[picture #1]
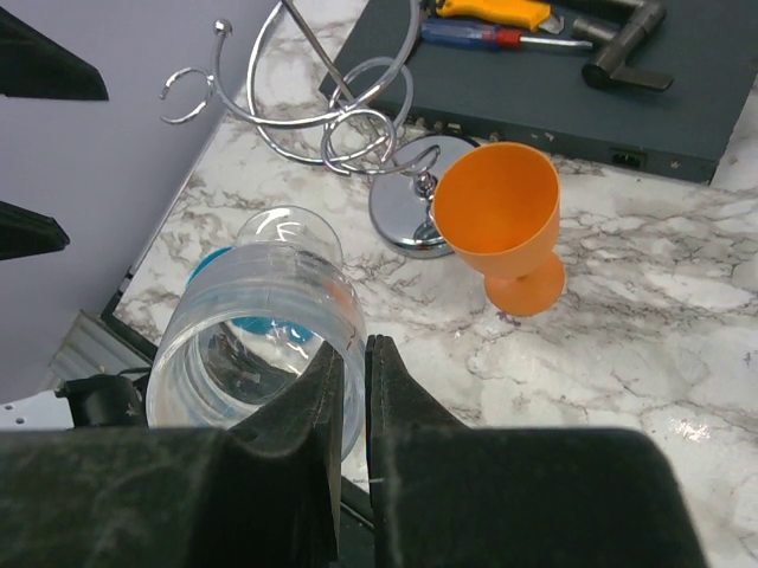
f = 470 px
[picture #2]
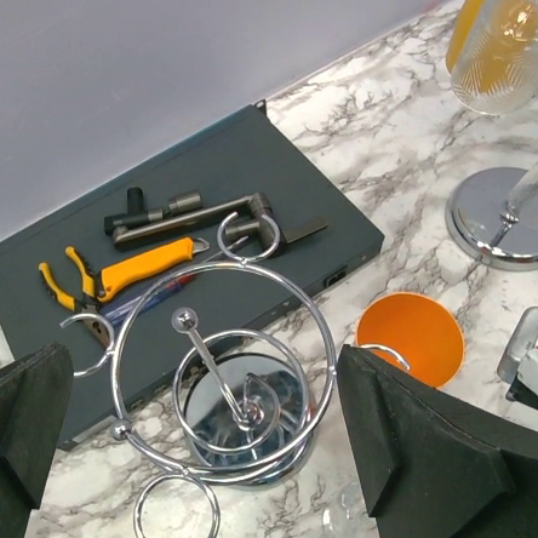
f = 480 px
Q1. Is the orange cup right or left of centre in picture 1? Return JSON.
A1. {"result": "right"}

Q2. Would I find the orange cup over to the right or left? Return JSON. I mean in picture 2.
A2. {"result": "right"}

